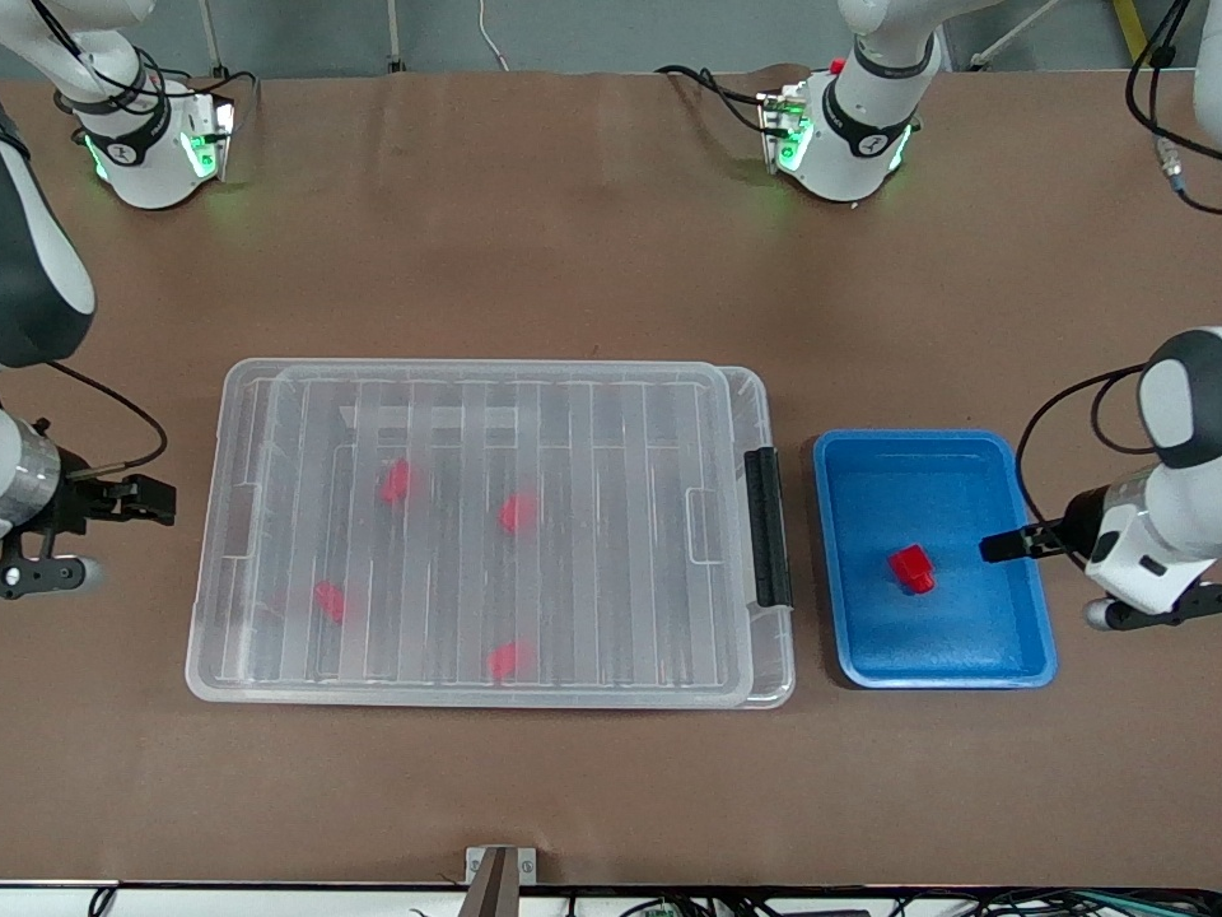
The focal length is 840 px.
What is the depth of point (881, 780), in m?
0.99
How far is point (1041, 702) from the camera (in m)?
1.02
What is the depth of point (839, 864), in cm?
96.3
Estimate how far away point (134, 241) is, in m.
1.29
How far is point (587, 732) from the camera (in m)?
1.02
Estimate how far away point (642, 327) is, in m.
1.22
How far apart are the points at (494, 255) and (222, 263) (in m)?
0.41
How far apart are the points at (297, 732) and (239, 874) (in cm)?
16.5
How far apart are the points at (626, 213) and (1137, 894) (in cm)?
106.7
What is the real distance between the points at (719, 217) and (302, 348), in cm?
66.2
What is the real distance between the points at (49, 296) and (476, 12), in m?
2.36
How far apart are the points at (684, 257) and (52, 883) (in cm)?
115.9
